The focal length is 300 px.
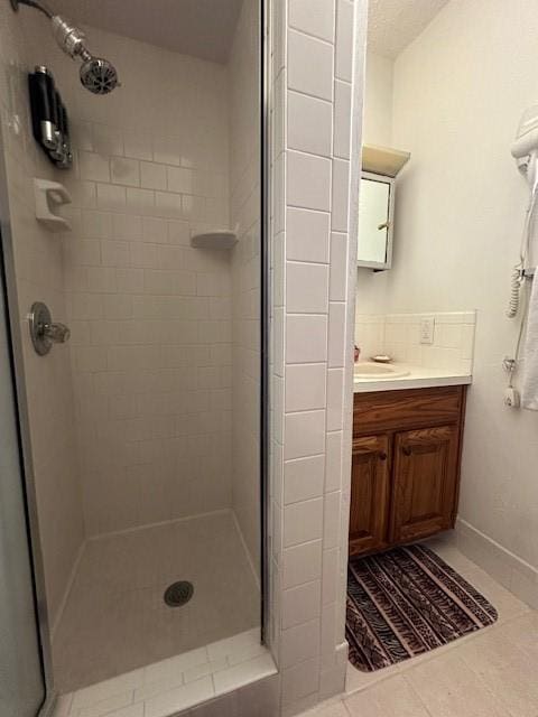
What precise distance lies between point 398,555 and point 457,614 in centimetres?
31

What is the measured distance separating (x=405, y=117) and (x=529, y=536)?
6.71 feet

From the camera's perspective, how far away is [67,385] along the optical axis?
1.31m

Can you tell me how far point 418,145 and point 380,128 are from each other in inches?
10.8

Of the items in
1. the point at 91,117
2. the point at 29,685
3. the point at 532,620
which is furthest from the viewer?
the point at 91,117

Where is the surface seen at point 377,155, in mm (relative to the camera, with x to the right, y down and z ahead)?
(544, -1023, 1520)

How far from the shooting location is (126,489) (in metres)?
1.50

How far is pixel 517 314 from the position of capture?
45.9 inches

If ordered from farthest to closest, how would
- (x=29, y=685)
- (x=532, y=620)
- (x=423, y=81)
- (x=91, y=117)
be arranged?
(x=423, y=81)
(x=91, y=117)
(x=532, y=620)
(x=29, y=685)

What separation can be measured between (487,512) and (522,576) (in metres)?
0.23

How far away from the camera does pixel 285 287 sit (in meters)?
0.67

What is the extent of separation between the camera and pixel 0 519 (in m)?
0.64

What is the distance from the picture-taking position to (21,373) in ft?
2.36

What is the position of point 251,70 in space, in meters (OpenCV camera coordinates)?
(-0.06, -0.99, 1.03)

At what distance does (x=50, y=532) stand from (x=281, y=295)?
114cm

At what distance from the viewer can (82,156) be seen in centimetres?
129

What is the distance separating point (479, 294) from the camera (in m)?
1.32

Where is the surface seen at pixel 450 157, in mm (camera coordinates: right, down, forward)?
(843, -937, 1407)

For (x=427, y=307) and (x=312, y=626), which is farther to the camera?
(x=427, y=307)

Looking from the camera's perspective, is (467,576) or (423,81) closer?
(467,576)

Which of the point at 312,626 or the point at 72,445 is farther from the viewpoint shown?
the point at 72,445

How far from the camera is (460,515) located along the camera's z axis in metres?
1.42

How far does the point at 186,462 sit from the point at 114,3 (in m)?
1.97
